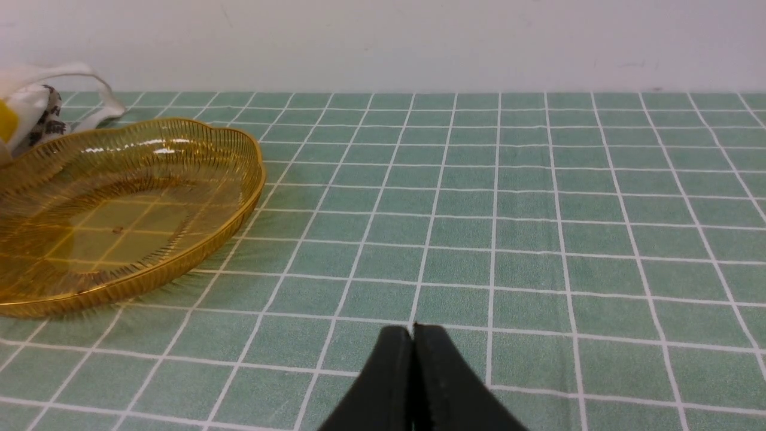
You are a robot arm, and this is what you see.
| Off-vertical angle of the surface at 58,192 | 68 degrees |
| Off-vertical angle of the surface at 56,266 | 87 degrees |
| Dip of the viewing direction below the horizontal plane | 35 degrees |
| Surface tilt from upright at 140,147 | 39 degrees |
